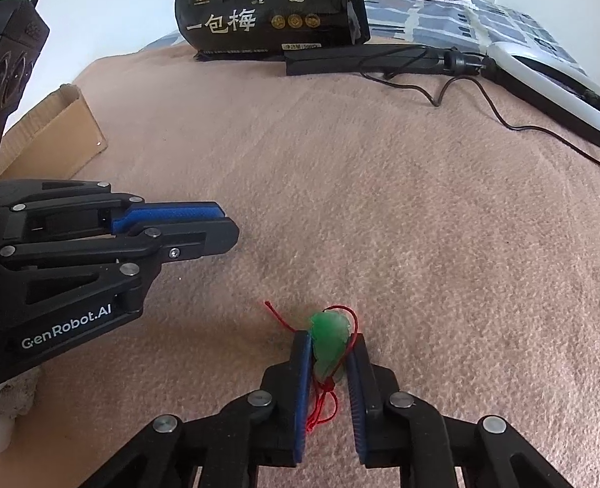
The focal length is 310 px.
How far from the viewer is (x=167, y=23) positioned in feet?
2.000

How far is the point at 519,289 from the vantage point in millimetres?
124

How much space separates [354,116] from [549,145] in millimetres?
175

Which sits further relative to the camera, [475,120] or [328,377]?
[475,120]

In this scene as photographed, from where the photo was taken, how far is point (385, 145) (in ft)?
0.649

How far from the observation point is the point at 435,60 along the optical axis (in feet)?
0.828

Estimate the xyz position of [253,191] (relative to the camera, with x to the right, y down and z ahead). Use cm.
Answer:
(-2.8, -3.2, 18.3)

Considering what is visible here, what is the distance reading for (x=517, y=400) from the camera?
3.73 inches

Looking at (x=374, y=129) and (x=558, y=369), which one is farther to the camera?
(x=374, y=129)

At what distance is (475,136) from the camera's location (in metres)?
0.197

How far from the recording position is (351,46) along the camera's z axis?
0.841 ft

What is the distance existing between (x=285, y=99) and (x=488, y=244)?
7.95 inches

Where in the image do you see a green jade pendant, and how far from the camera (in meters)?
(330,336), 0.119 meters

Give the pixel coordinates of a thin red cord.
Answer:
(321,406)

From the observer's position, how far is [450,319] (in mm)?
122

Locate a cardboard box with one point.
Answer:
(57, 138)

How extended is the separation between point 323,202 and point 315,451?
12.7cm

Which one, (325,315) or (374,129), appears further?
(374,129)

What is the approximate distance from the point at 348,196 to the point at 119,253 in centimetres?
12.3

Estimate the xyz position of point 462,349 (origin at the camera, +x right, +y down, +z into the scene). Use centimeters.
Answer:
(7.0, 4.5, 11.3)
